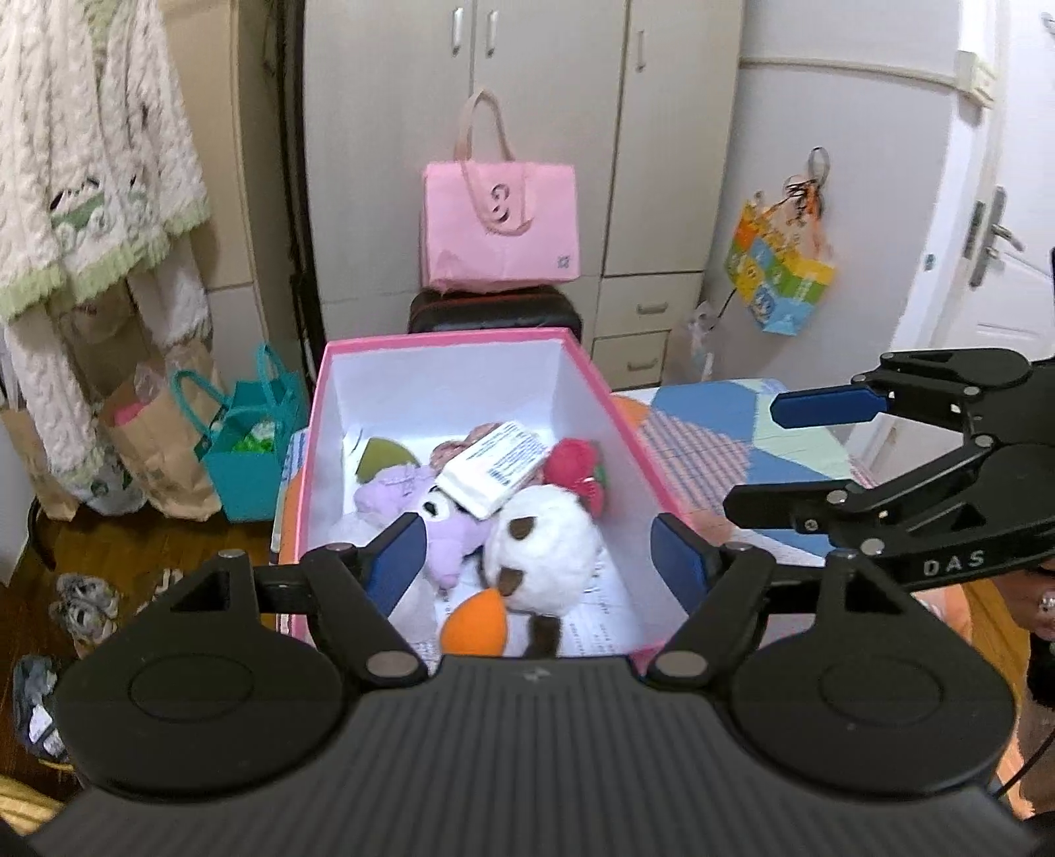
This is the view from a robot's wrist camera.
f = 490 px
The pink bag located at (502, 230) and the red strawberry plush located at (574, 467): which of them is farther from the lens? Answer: pink bag
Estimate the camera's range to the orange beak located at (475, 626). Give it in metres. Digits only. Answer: 0.265
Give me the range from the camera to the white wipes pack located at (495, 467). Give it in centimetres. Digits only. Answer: 32.1
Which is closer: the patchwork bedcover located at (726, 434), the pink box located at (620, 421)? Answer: pink box
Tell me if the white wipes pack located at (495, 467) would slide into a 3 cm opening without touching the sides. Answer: no
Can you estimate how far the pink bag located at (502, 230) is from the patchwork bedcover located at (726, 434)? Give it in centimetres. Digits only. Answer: 65.4
